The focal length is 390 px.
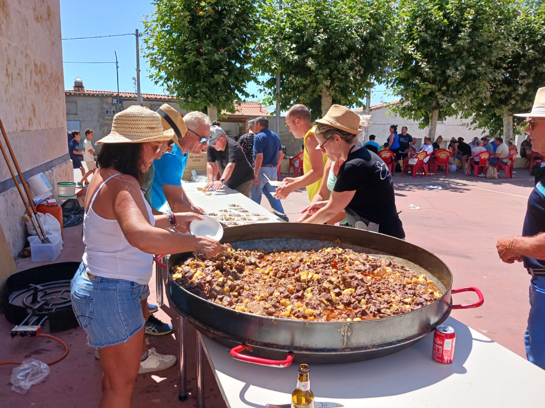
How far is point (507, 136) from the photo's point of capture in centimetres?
2016

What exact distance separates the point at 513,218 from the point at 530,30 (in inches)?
548

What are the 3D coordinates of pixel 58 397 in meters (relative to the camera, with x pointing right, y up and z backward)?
(-1.53, -1.39, -2.83)

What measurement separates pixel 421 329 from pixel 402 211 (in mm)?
8508

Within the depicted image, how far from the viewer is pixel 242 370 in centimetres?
168

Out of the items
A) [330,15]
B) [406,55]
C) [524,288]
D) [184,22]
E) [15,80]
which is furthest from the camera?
[406,55]

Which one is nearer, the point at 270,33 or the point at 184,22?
the point at 184,22

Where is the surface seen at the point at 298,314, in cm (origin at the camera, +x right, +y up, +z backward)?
(13, -55, -197)

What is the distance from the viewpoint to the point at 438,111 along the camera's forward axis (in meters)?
18.8

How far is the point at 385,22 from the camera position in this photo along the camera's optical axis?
14.6m

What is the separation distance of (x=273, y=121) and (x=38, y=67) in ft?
62.2

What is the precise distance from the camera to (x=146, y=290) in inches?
94.2

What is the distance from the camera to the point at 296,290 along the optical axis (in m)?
2.28

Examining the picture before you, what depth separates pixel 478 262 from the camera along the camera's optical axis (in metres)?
6.14

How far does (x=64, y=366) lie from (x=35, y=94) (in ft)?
18.7

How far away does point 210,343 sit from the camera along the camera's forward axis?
74.1 inches

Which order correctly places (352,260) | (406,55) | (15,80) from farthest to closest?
(406,55) → (15,80) → (352,260)

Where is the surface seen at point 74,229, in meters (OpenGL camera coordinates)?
(-3.77, -0.48, -7.49)

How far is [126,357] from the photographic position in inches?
79.9

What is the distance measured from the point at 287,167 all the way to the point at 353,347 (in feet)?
49.1

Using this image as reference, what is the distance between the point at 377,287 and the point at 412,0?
19.6m

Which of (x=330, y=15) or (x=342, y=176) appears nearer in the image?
(x=342, y=176)
